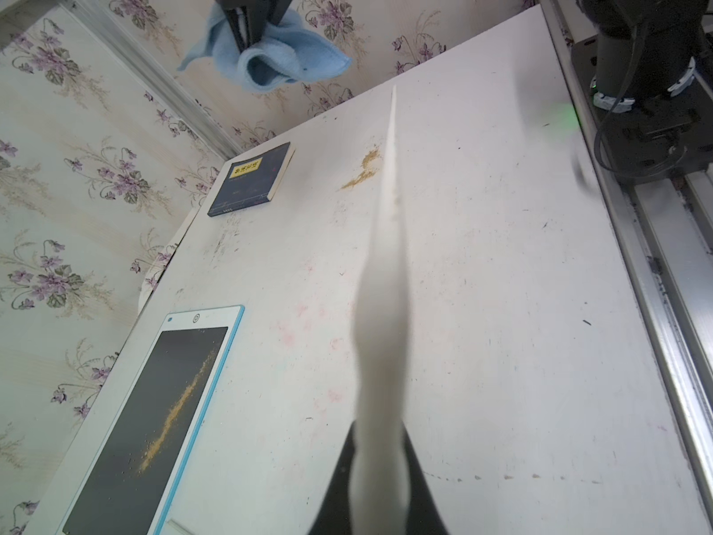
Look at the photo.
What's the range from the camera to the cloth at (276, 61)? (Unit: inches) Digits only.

10.5

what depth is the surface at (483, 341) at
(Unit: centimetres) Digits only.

22.5

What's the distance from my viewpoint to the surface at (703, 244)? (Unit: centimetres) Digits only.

17.8

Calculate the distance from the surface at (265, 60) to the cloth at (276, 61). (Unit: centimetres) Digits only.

1.2

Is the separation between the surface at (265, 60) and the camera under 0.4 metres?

yes

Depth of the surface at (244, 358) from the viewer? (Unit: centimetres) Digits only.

36.6

